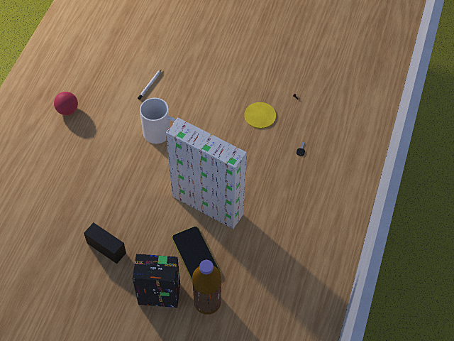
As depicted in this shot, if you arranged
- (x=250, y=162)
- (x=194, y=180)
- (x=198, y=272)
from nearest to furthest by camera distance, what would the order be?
(x=198, y=272) → (x=194, y=180) → (x=250, y=162)

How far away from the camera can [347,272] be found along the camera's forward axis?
193.3cm

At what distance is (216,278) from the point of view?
174.7 cm

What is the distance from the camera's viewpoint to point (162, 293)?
1813mm

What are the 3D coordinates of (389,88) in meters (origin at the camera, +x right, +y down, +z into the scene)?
(0.475, -0.239, 2.248)

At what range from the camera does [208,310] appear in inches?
72.88

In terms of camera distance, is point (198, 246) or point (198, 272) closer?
point (198, 272)

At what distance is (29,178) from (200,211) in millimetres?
472

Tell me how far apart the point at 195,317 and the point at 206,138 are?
43.8 cm

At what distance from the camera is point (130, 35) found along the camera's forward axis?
235.0 centimetres

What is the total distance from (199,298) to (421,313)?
123.3cm

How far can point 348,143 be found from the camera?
2.142m

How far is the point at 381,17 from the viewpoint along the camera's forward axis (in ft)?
7.868

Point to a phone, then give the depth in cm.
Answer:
(192, 249), 195.5 cm

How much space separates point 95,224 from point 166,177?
0.815 feet

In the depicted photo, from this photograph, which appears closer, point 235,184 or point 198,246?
point 235,184

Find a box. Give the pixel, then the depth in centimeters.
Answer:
[157,280], 175.1 centimeters

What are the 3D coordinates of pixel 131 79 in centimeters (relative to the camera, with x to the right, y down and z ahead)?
(-27.9, -26.5, 225.7)

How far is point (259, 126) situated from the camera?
2.166 m
